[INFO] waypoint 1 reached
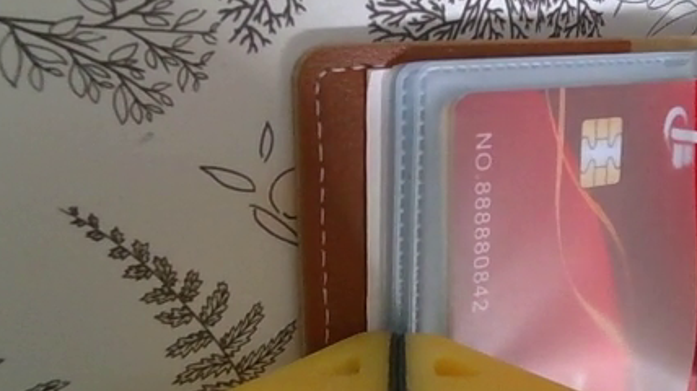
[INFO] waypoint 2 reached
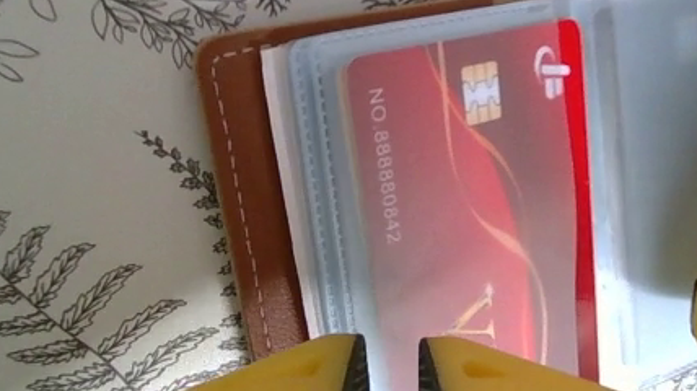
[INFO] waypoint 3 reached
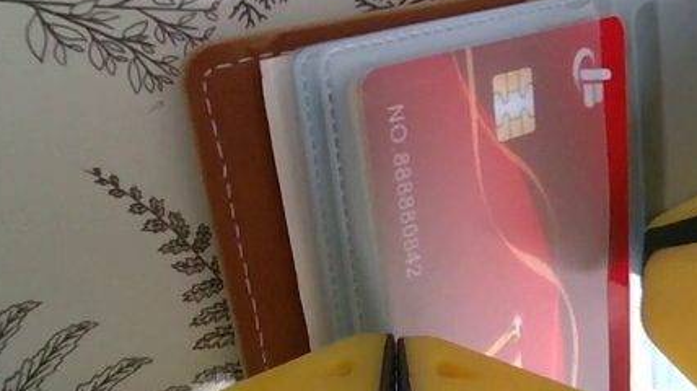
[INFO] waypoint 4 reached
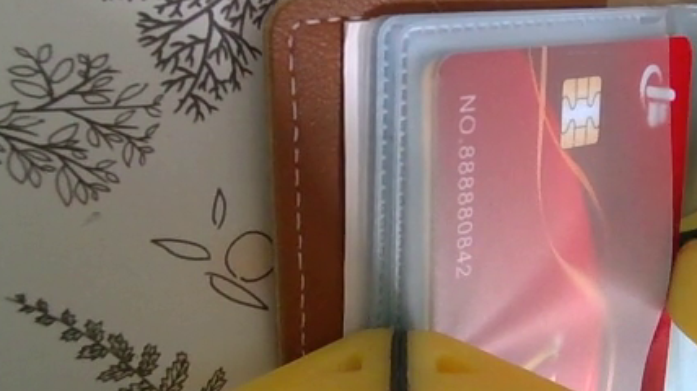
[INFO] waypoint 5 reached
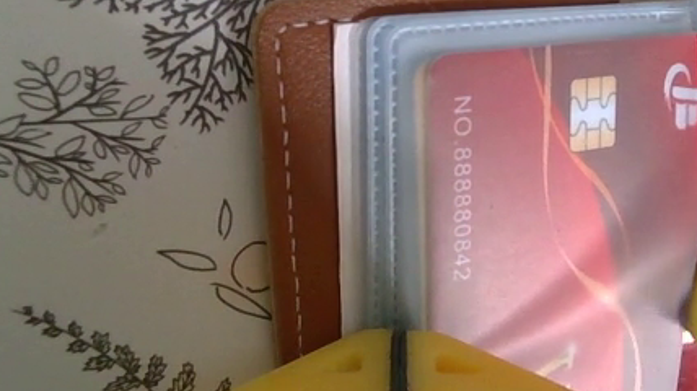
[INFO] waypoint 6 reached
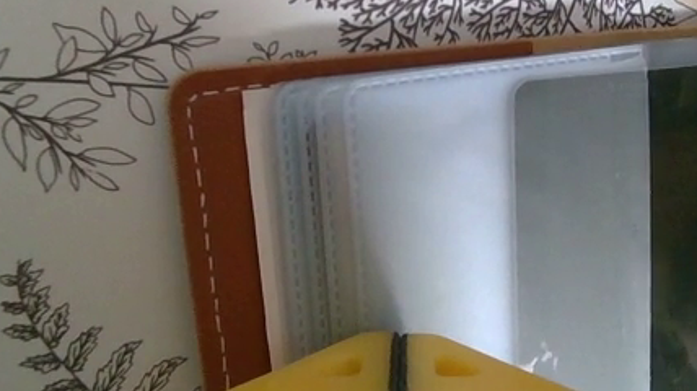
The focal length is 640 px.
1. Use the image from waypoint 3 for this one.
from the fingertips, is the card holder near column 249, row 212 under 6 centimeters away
yes
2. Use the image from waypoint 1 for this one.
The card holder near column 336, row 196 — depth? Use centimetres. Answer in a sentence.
The range from the camera to the card holder near column 336, row 196 is 8.7 centimeters.
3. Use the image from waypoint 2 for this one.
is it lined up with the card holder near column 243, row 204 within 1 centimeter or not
no
